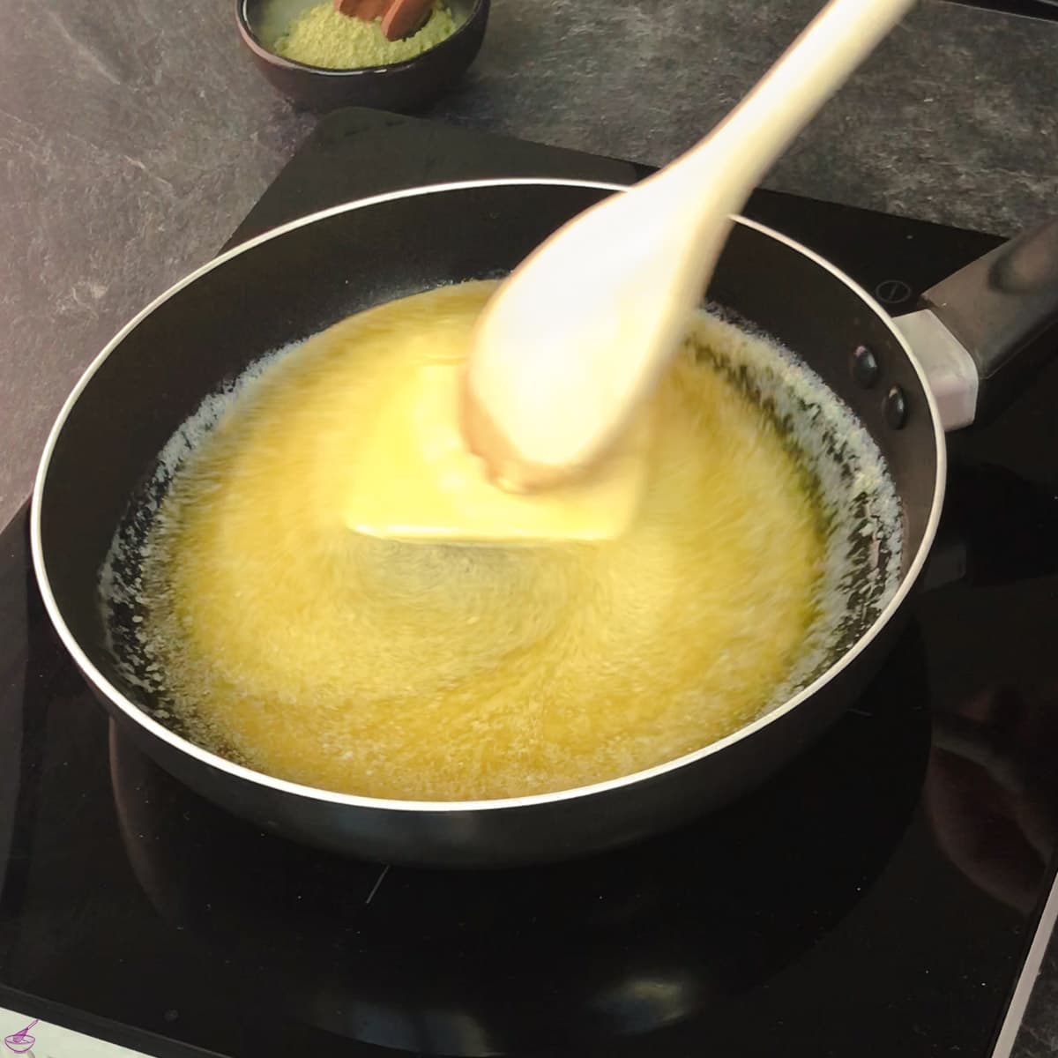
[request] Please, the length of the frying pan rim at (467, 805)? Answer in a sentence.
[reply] The longest side of the frying pan rim at (467, 805) is approximately 23.8 cm.
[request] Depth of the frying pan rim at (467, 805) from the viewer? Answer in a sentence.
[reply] Relative to the camera, the frying pan rim at (467, 805) sits at a depth of 46.8 cm.
